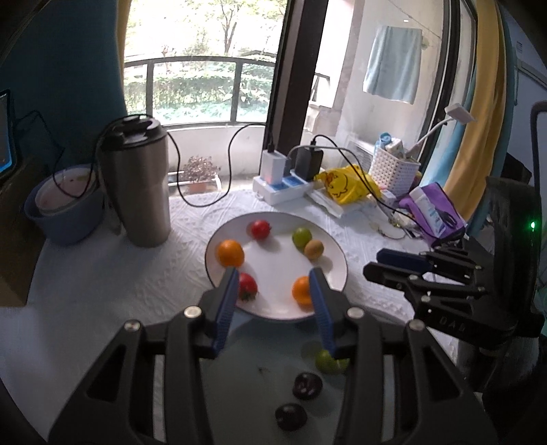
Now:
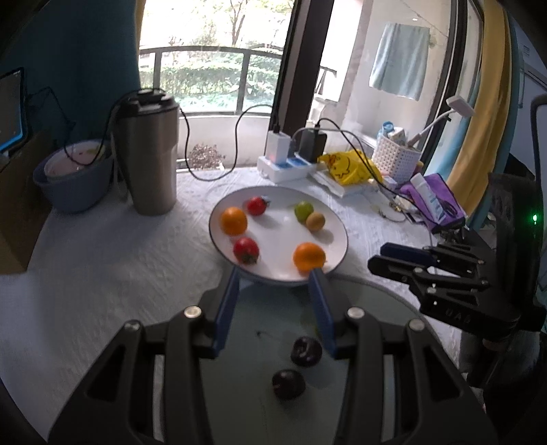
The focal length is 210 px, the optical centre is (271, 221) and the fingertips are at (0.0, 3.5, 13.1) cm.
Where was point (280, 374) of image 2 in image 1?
[283, 409]
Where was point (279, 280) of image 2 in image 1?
[278, 319]
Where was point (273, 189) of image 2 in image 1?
[269, 215]
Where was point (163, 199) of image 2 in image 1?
[157, 230]
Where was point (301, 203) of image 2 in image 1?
[298, 229]
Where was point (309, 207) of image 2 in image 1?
[307, 234]
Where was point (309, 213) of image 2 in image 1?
[307, 240]
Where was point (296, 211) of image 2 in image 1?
[293, 238]
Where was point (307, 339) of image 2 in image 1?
[307, 375]
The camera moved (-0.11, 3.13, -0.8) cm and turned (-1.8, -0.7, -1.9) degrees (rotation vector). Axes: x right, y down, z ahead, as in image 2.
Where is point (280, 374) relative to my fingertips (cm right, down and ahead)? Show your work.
Match in image 1: (283, 409)
Lens distortion: too large to triangulate
Depth by eye ≈ 13.4 cm
Right of the camera ≈ 0.7 cm
Down from the camera ≈ 12.2 cm
From the fingertips = (right, down, depth) − fingertips = (0.7, 12.2, 13.4) − (0.0, 3.5, 13.1) = (0.7, 8.7, 0.3) cm
If I closed now, would that point be between the fingertips? no
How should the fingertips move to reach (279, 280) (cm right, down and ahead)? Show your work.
Match in image 1: (278, 319)
Lens distortion: too large to triangulate
Depth by eye ≈ 19.5 cm
Right of the camera ≈ 0.8 cm
Down from the camera ≈ 5.7 cm
From the fingertips = (right, down, depth) − fingertips = (0.8, 5.7, 19.5) − (0.0, 3.5, 13.1) = (0.8, 2.2, 6.4) cm
If I closed now, would that point be between the fingertips? no
